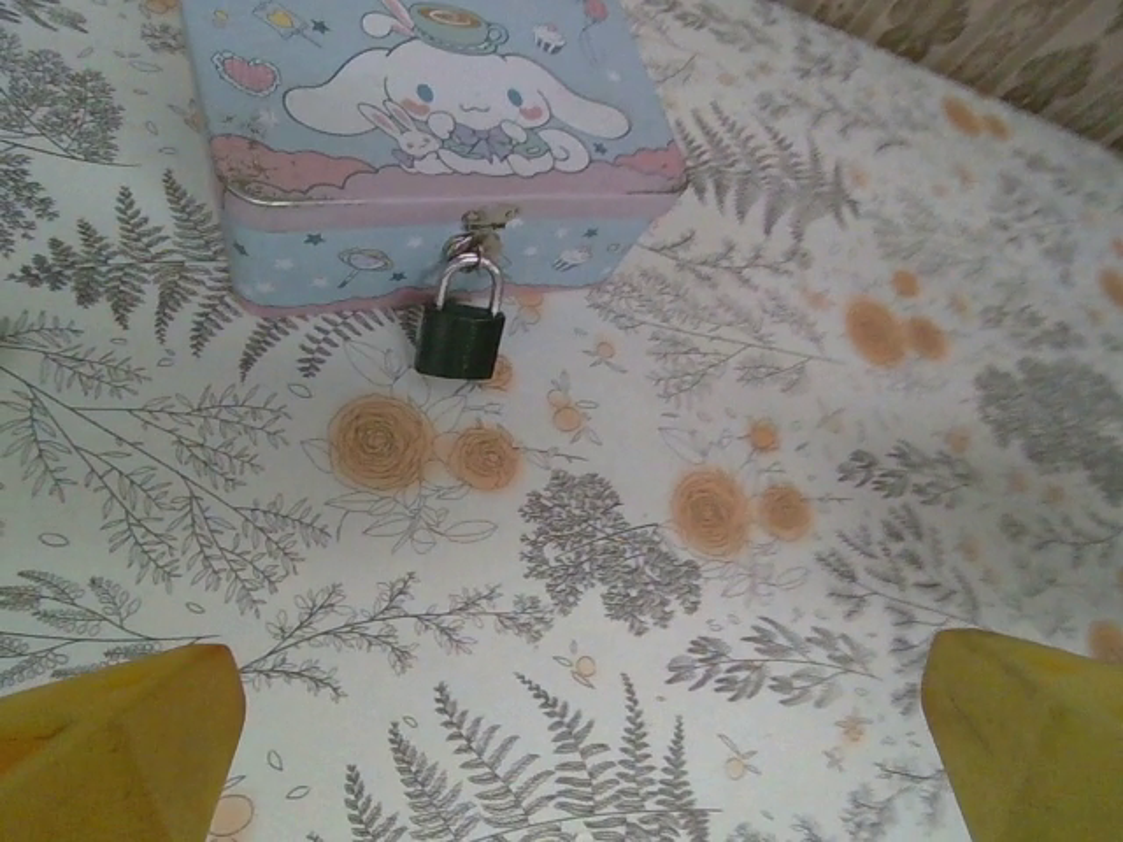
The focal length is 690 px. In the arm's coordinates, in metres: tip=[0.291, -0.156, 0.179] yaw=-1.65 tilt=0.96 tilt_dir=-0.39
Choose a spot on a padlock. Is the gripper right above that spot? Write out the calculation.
Padlock: at (458, 334)
Going straight down, the gripper lands at: (386, 716)
Gap right in the image ~ 0.009 m
Gap up in the image ~ 0.137 m
Image right, in the arm's axes = (cos(yaw), sin(yaw)) = (cos(-1.65), sin(-1.65)) = (-0.079, -0.997)
Image up, in the arm's axes = (-sin(yaw), cos(yaw)) = (0.997, -0.079)
Move = gap right * image right + gap up * image up = 0.009 * (-0.079, -0.997) + 0.137 * (0.997, -0.079) = (0.136, -0.020) m
Goal = tip + move = (0.291, -0.156) + (0.136, -0.020) = (0.427, -0.176) m
Length of the move = sqrt(0.136**2 + (-0.020)**2) = 0.137 m
Lined up (within 0.02 m)? 0.137 >= 0.02, so no
